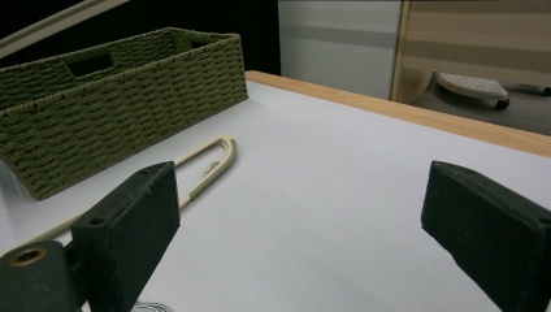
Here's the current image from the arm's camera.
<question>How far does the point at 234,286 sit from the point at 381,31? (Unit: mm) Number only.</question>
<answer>1441</answer>
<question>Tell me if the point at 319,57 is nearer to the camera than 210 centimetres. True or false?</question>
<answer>True.</answer>
